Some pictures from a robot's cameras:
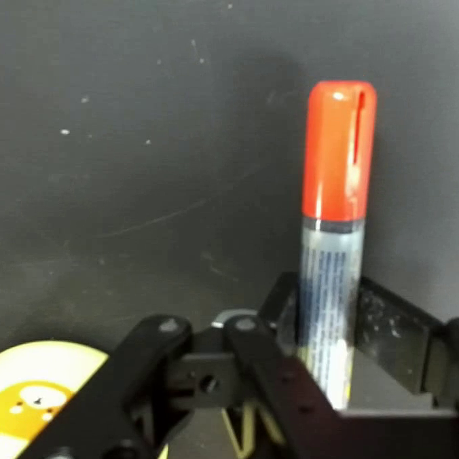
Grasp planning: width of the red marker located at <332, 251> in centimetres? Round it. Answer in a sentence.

A grasp on the red marker located at <332, 251> requires a jaw opening of about 2 centimetres.

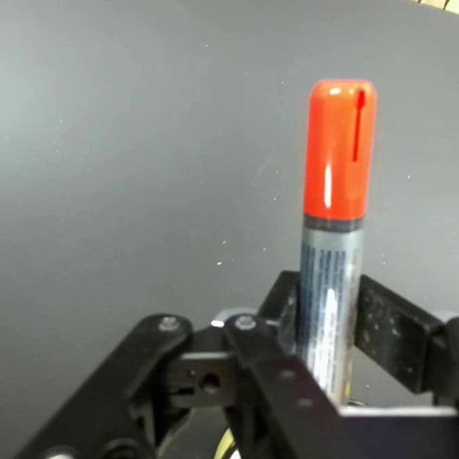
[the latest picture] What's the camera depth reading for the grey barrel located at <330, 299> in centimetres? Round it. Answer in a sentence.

The camera sees the grey barrel located at <330, 299> at a depth of 15 centimetres.

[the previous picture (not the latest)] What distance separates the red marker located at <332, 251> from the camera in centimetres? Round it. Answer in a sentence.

Looking through the camera, the red marker located at <332, 251> is about 14 centimetres away.

